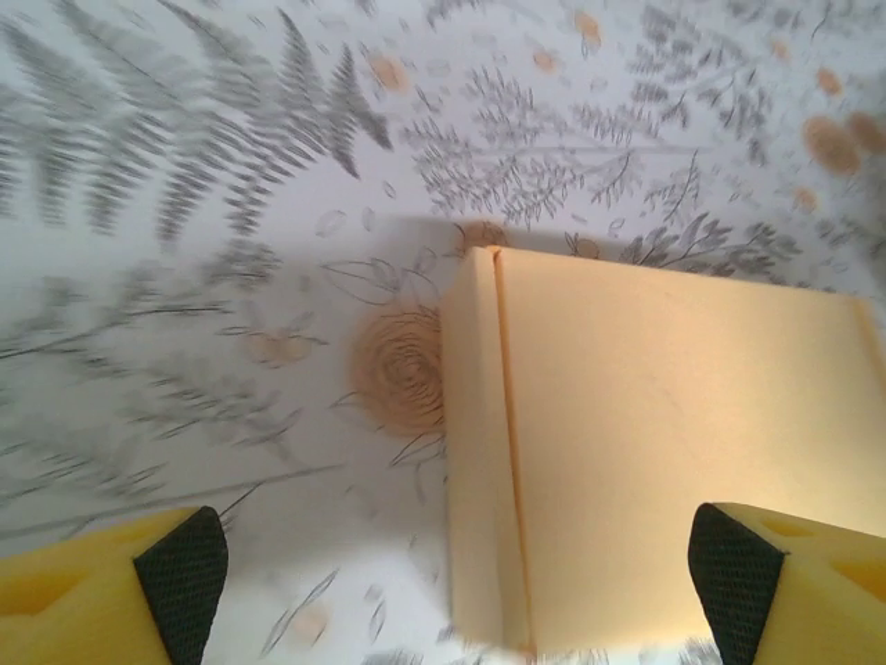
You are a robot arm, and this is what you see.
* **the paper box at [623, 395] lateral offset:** Right: 4.6 cm
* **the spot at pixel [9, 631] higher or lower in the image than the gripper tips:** Lower
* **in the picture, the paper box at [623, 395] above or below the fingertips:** Above
